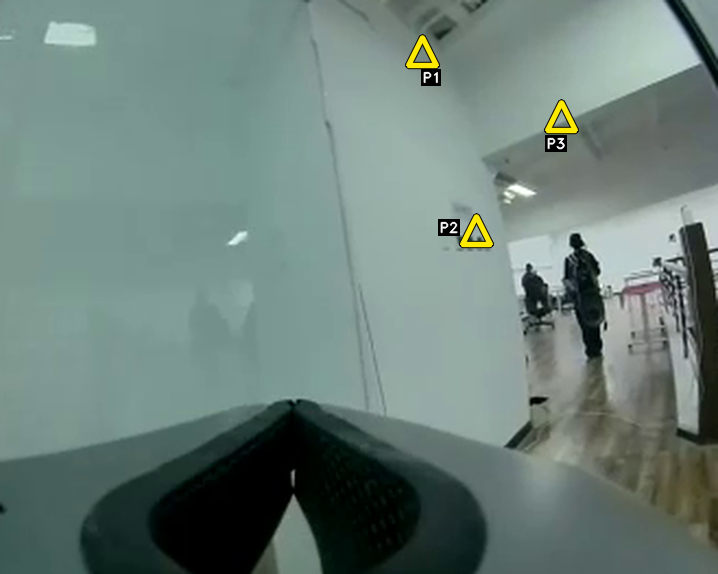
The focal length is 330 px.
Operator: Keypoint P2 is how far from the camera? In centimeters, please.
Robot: 214
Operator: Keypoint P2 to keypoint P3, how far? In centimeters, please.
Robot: 101
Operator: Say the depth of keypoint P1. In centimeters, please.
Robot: 210
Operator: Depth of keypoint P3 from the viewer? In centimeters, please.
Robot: 196
